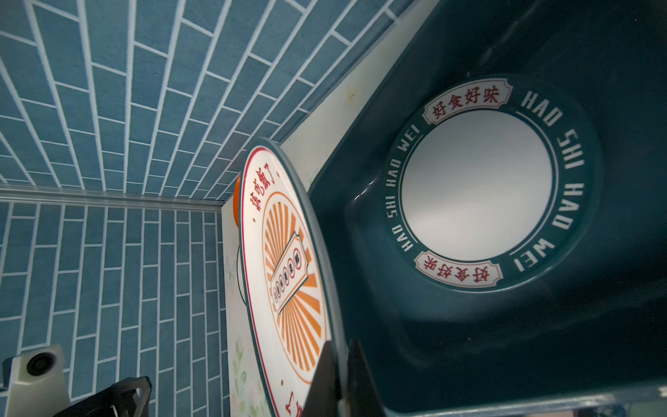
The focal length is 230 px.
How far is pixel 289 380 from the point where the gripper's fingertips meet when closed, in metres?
0.10

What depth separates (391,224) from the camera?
0.27 m

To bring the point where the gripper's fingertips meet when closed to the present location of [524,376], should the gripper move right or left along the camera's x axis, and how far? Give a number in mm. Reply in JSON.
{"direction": "right", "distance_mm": 119}

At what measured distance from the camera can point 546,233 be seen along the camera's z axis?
169 mm

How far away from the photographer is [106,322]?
0.62 meters

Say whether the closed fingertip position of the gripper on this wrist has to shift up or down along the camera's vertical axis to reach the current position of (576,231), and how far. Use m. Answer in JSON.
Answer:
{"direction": "up", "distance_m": 0.043}

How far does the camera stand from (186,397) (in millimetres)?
692

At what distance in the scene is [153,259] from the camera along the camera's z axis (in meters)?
0.72

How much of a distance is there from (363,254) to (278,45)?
0.31 metres

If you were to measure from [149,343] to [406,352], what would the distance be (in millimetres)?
765

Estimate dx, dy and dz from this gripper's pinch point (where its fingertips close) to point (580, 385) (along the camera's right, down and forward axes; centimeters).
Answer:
(12.5, 3.0, 2.6)

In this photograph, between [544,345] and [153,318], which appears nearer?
[544,345]

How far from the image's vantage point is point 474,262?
0.21 m

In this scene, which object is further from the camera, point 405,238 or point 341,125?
point 341,125

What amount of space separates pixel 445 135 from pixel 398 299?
0.18 m

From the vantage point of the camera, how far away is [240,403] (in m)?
0.65

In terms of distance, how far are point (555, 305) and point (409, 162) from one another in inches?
6.62

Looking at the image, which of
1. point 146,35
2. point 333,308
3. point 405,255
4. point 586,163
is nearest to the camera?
point 333,308

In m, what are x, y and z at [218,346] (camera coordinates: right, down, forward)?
(-0.401, 0.400, 0.777)

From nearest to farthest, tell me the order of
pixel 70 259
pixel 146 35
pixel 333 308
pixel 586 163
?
pixel 333 308
pixel 586 163
pixel 146 35
pixel 70 259

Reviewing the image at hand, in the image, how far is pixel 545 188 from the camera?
17.2 cm

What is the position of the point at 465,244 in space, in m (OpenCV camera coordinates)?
(0.115, 0.022, 0.214)

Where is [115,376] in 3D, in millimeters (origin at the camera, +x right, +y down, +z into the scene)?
(-585, 385, 609)

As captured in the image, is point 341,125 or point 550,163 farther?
point 341,125

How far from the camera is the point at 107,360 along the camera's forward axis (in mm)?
607

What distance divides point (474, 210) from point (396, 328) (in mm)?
153

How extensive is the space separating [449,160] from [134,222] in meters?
0.88
